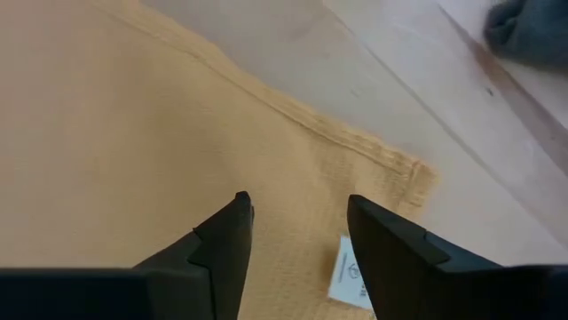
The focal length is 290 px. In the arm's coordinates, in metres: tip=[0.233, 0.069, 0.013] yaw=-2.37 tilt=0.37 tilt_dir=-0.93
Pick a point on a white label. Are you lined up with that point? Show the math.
White label: pixel (343, 273)
Spot straight below the gripper: (298, 197)
Offset right in the picture ≈ 0.022 m
Offset up in the picture ≈ -0.039 m
Picture right, in the arm's axes = (cos(yaw), sin(yaw)) = (cos(-2.37), sin(-2.37)) = (-0.717, -0.697)
Picture up, in the arm's axes = (-sin(yaw), cos(yaw)) = (0.697, -0.717)
Move = offset right × picture right + offset up × picture up = 0.022 × (-0.717, -0.697) + (-0.039) × (0.697, -0.717) = (-0.043, 0.013) m
Target = tip + move = (0.233, 0.069) + (-0.043, 0.013) = (0.190, 0.082) m
Distance to move = √((-0.043)² + 0.013²) = 0.045 m
Lined up (within 0.02 m)? 0.045 ≥ 0.02, so no
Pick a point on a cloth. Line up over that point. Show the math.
Cloth: pixel (293, 213)
Spot straight below the gripper: (298, 197)
Offset right in the picture ≈ -0.003 m
Offset up in the picture ≈ -0.008 m
Picture right, in the arm's axes = (cos(yaw), sin(yaw)) = (cos(-2.37), sin(-2.37)) = (-0.717, -0.697)
Picture up, in the arm's axes = (-sin(yaw), cos(yaw)) = (0.697, -0.717)
Move = offset right × picture right + offset up × picture up = -0.003 × (-0.717, -0.697) + (-0.008) × (0.697, -0.717) = (-0.003, 0.008) m
Target = tip + move = (0.233, 0.069) + (-0.003, 0.008) = (0.230, 0.077) m
Distance to move = √((-0.003)² + 0.008²) = 0.009 m
Already lined up (within 0.02 m)? 0.009 < 0.02, so yes
